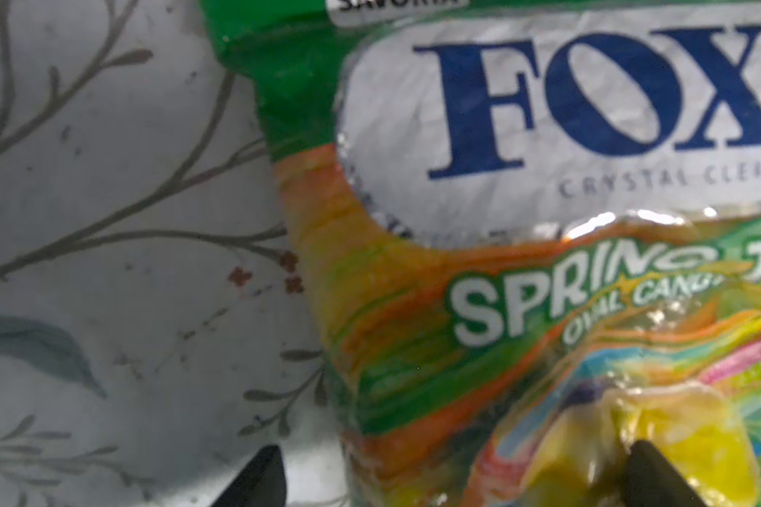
Query: Measure the gap from the fingertips to the packet at (585, 115).
Result: Estimated at 6.9 cm.
